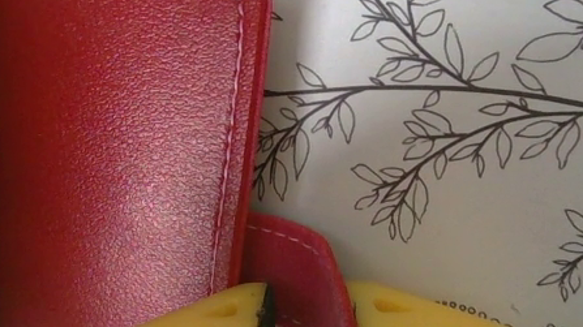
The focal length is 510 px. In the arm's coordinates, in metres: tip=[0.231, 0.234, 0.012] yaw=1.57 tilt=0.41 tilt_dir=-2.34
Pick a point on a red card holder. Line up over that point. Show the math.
Red card holder: pixel (111, 65)
Where the gripper would land: (306, 304)
Offset right in the image ≈ -0.031 m
Offset up in the image ≈ 0.045 m
Image right, in the arm's axes = (cos(yaw), sin(yaw)) = (cos(1.57), sin(1.57)) = (0.001, 1.000)
Image up, in the arm's axes = (-sin(yaw), cos(yaw)) = (-1.000, 0.001)
Move = offset right × image right + offset up × image up = -0.031 × (0.001, 1.000) + 0.045 × (-1.000, 0.001) = (-0.045, -0.031) m
Target = tip + move = (0.231, 0.234) + (-0.045, -0.031) = (0.186, 0.203) m
Length of the move = √((-0.045)² + (-0.031)²) = 0.055 m
Lined up to begin with (within 0.02 m)? 0.055 ≥ 0.02, so no
